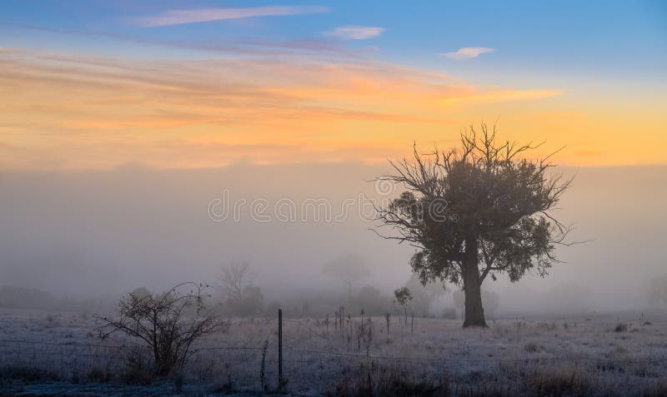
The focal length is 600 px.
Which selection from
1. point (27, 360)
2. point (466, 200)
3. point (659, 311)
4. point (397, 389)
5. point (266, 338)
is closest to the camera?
point (397, 389)

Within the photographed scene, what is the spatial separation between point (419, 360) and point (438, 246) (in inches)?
578

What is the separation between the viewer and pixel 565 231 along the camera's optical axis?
1289 inches

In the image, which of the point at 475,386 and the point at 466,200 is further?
the point at 466,200

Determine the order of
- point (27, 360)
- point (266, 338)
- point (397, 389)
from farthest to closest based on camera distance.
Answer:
point (266, 338) > point (27, 360) > point (397, 389)

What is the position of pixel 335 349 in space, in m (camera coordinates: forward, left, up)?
(20.12, -0.07, -5.08)

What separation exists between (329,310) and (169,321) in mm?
59754

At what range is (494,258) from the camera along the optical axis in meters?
31.7

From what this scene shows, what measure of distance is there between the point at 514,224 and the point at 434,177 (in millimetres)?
4857

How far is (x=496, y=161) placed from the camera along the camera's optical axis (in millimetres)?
31516

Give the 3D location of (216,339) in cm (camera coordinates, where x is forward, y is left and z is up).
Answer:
(2277, 444, -537)

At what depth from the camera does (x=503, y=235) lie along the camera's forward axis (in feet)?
98.2

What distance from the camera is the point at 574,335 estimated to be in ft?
82.9

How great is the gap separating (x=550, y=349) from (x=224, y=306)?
2035 inches

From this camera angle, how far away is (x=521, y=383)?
13938 millimetres

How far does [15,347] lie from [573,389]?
16.9 meters

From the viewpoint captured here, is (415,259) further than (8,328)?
Yes

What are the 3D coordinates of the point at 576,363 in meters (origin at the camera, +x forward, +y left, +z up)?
(16.78, -6.78, -4.61)

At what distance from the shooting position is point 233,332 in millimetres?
25891

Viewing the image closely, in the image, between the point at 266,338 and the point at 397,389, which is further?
the point at 266,338

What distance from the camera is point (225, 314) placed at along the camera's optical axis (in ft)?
192

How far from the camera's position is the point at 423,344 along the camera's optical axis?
835 inches

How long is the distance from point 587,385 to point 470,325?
17016 mm
